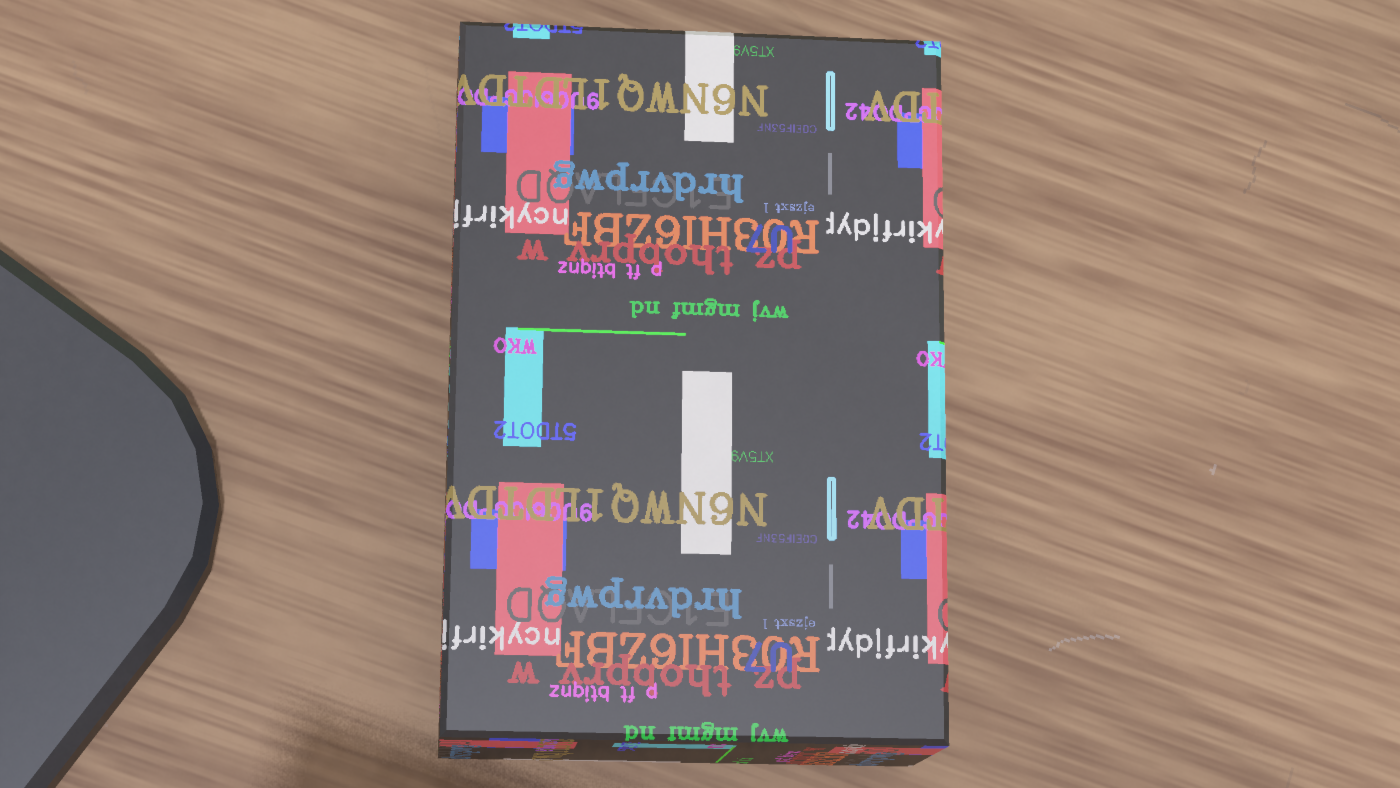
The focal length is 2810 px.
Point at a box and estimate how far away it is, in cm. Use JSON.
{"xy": [695, 400], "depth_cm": 36.1}
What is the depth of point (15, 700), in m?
0.363
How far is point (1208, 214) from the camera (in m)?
0.405
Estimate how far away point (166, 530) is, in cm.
37.0
